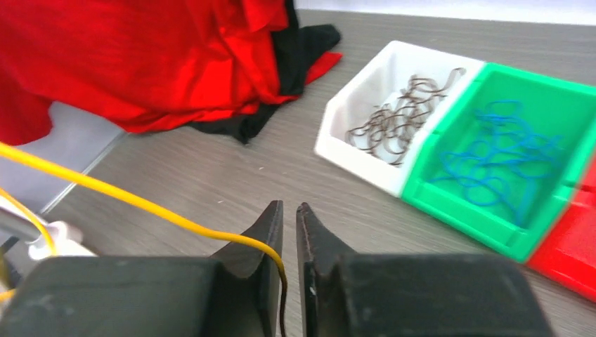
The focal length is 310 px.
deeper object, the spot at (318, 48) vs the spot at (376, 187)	spot at (318, 48)
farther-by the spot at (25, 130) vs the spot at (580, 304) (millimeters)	209
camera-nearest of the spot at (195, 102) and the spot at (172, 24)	spot at (172, 24)
